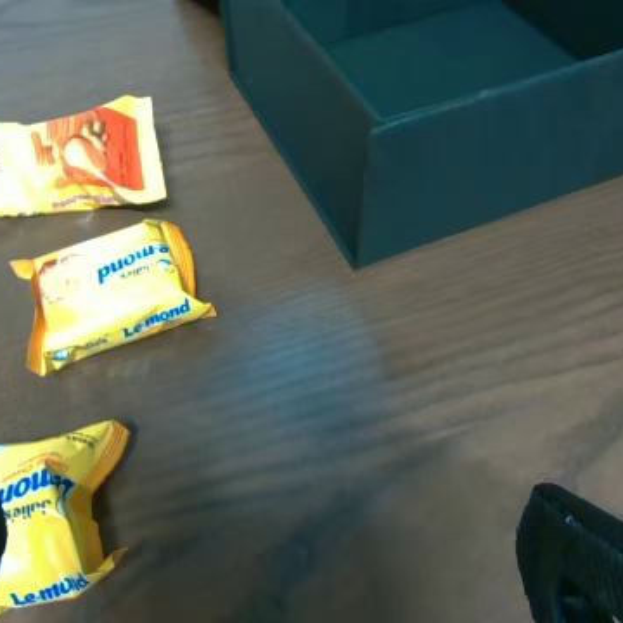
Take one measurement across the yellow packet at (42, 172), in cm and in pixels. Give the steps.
Physical span ≈ 4.4 cm
Edge pixels: (38, 124), (47, 212)
Span in pixels = √((47 - 38)² + (212 - 124)²) = 88 px
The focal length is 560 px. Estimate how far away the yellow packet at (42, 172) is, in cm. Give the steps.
Distance = focal length · physical span / span in pixels = 560 · 4.4 / 88 = 28.0 cm
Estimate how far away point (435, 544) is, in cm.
19.0
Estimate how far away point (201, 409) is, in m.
0.227
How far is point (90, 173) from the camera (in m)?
0.280
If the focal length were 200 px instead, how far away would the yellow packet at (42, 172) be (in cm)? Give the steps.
Distance = focal length · physical span / span in pixels = 200 · 4.4 / 88 = 10.0 cm
